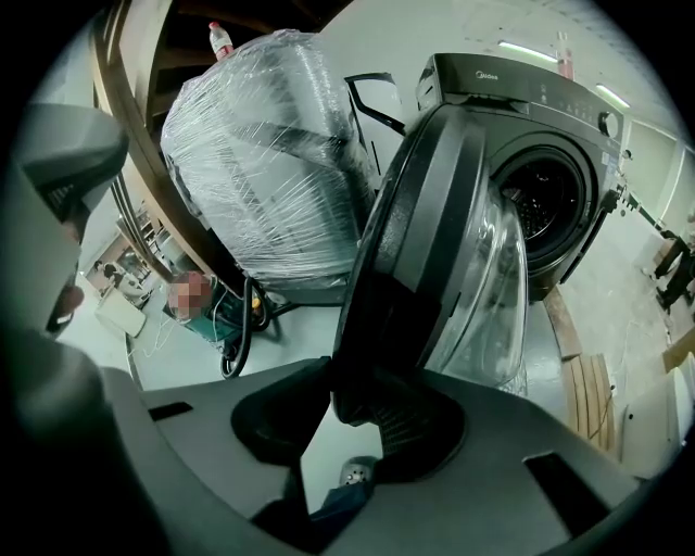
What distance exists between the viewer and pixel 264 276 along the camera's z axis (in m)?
0.741

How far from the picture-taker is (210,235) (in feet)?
2.750

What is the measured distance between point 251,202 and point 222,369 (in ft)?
2.799

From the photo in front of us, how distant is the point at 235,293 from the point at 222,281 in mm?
135

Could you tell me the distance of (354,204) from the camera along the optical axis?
0.507m

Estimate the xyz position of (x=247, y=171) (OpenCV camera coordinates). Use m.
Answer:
(-0.300, -0.317, 0.379)

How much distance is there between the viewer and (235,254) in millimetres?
663

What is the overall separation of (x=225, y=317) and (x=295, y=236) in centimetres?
52.1

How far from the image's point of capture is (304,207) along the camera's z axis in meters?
0.466

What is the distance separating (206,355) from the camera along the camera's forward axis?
806 millimetres

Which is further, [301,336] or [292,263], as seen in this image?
[301,336]

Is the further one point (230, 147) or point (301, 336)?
point (301, 336)

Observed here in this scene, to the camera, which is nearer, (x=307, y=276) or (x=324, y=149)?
(x=324, y=149)

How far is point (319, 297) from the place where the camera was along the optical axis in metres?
0.784

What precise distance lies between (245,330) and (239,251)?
34.4 centimetres

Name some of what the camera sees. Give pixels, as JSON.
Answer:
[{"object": "door", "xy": [434, 251]}]

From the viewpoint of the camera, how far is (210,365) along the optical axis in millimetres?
766

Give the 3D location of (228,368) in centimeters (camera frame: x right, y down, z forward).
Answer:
(-67.0, 48.8, 71.6)
